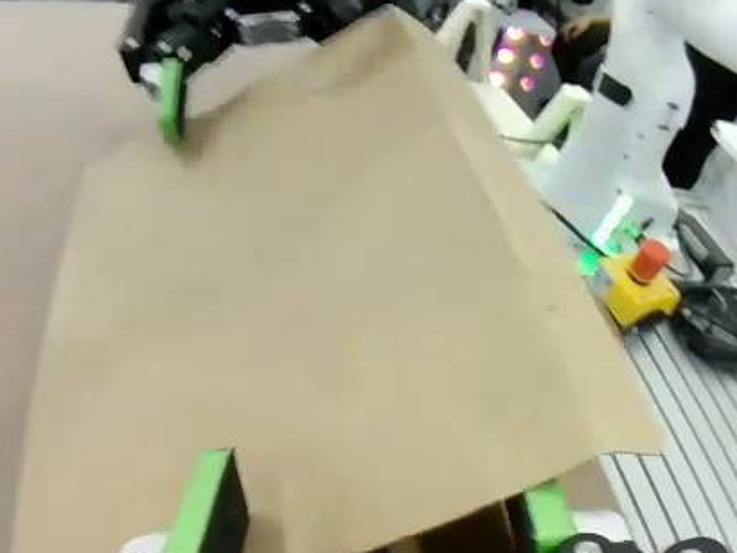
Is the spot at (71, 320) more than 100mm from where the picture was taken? yes
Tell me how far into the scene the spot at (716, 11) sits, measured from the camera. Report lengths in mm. 541mm
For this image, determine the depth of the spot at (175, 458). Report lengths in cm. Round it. 18cm
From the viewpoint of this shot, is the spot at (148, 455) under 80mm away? no
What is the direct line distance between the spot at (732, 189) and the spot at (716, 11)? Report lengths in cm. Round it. 181cm
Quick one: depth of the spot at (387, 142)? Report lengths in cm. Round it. 22cm
